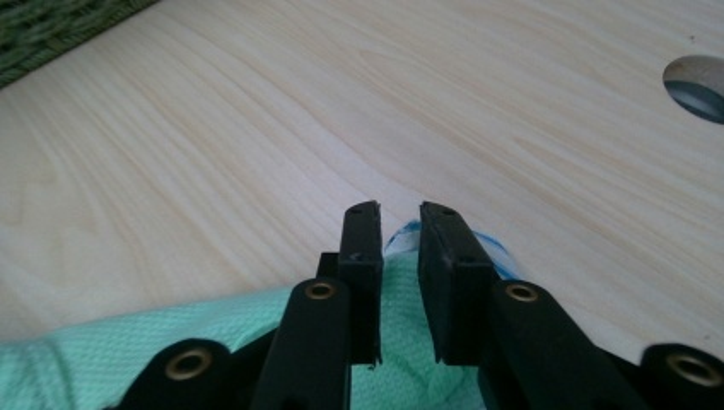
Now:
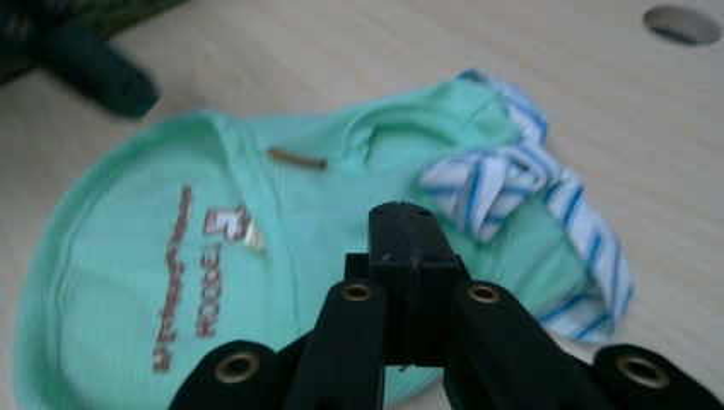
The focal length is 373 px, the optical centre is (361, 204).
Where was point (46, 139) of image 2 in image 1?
out of view
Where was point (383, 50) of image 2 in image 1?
[307, 156]
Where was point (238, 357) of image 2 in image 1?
on the gripper
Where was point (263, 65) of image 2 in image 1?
[134, 192]
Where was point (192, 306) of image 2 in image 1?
out of view
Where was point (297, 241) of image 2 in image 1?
out of view
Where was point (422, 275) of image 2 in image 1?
on the gripper
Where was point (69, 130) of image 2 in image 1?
out of view
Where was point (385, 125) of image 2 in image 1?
hidden
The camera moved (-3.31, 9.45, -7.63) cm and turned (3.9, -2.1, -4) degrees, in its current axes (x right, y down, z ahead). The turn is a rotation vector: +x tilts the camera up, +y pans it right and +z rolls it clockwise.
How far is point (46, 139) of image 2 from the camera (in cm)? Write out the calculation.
Same point in image 1: out of view, so can't triangulate
Estimated depth ≈ 22.9 cm
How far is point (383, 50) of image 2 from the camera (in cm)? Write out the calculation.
Same point in image 1: (307, 156)
Lens distortion: small
With the camera's turn undone = (307, 156) rotated by (-3.9, 2.1, 4) degrees = (324, 179)
Shift in y = 179 − 50 = 129 px
Pixels from centre = 179 − 204 = -25 px
Depth = (focal length × move down − pixels from centre × move ahead) / shift = (373 × 9.45 − (-25) × (-7.63)) / 129 = (3524.85 − 190.75) / 129 = 3334.1 / 129 = 25.8 cm
